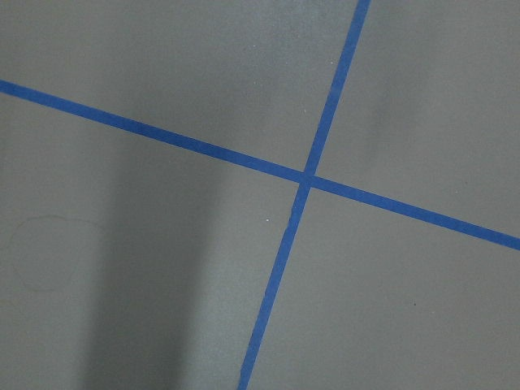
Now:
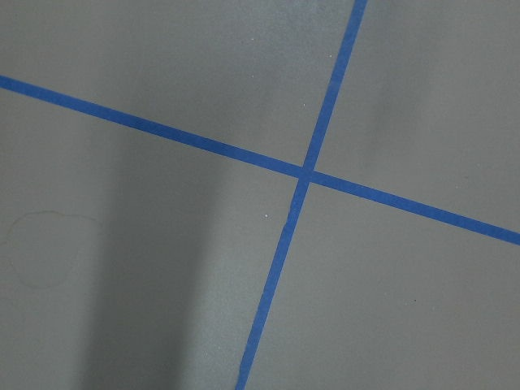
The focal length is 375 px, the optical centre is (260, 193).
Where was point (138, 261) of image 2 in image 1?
[140, 265]
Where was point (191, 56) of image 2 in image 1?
[193, 62]
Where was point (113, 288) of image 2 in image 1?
[115, 292]
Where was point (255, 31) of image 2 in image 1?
[257, 37]
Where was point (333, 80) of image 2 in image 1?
[334, 86]
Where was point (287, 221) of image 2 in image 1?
[288, 226]
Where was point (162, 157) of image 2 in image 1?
[165, 162]
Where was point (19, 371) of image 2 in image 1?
[21, 374]
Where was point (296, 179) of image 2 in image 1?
[297, 184]
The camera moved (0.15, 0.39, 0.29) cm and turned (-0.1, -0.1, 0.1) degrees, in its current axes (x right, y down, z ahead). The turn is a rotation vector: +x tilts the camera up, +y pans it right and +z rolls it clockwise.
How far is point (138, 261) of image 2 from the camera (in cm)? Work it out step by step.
Match in image 1: (140, 265)
Lens distortion: small
Corrected for the turn = (140, 265) rotated by (0.1, 0.1, -0.1) degrees = (141, 264)
Disparity in x = 141 − 138 = 3 px, too small to triangulate
Depth ≈ 33.0 cm
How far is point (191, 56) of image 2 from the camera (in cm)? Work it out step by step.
Match in image 1: (193, 62)
Lens distortion: small
Corrected for the turn = (193, 62) rotated by (0.1, 0.1, -0.1) degrees = (193, 61)
Disparity in y = 61 − 56 = 5 px, too small to triangulate
Depth ≈ 31.7 cm
